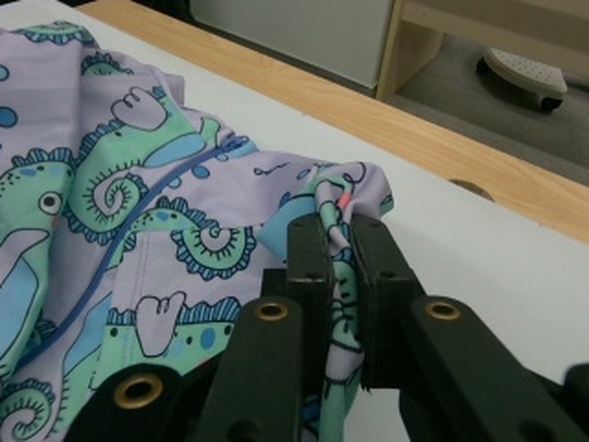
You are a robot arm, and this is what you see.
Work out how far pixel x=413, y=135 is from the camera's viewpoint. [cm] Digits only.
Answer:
36.5
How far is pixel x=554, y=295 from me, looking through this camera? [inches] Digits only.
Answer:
9.0
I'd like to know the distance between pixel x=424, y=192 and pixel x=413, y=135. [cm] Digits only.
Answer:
10.1
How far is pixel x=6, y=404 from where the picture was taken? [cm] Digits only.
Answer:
12.0
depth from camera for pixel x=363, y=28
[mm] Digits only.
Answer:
1326
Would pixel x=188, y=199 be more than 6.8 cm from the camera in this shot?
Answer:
yes
